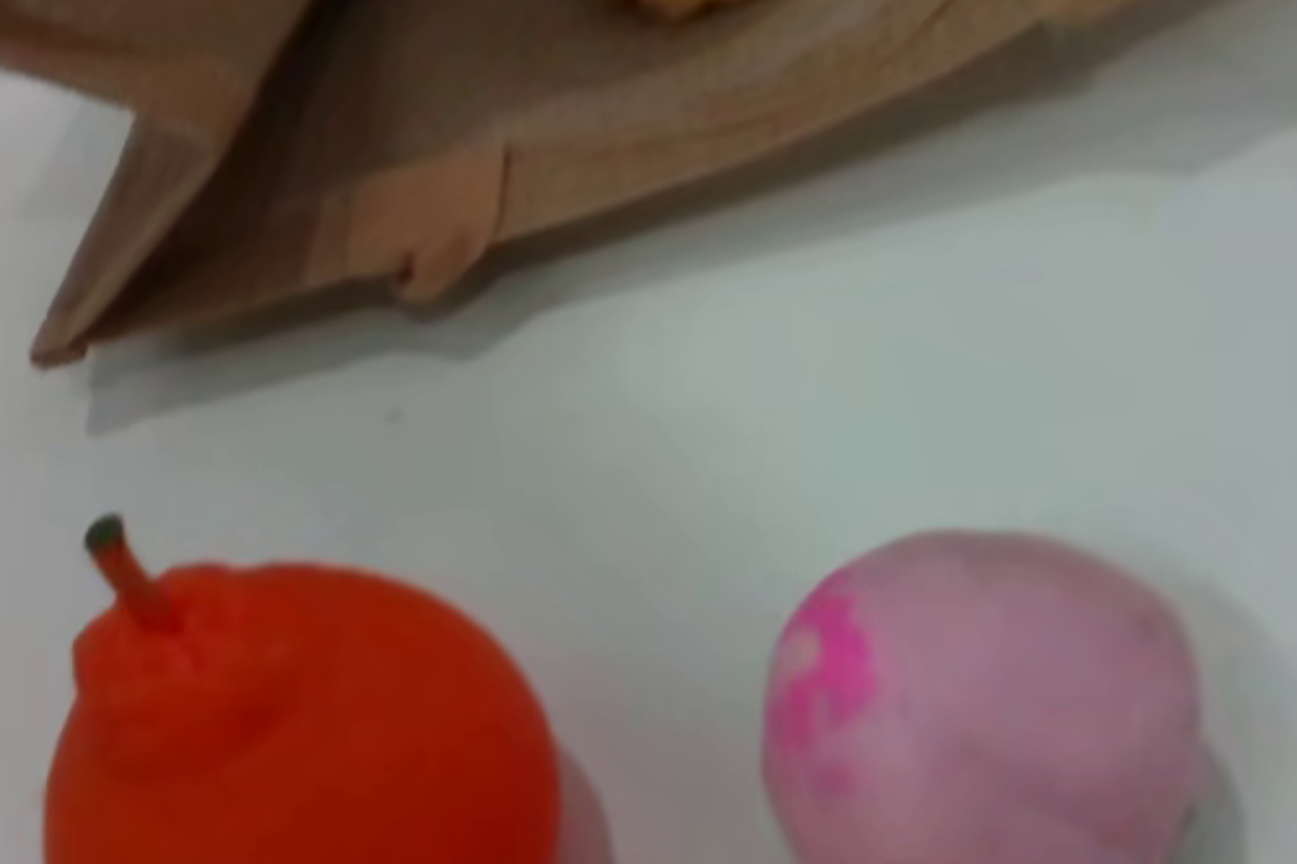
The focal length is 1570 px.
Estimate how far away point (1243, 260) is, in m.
0.283
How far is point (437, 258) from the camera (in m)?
0.331
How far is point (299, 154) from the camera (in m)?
0.370
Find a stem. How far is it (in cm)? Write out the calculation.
Location: (138, 592)
Endpoints: (97, 523), (163, 632)
Span in pixels = √((163 - 97)² + (632 - 523)²) = 127 px
True span ≈ 1.9 cm
Distance from the camera = focal length · true span / span in pixels = 1570 · 1.9 / 127 = 23.5 cm
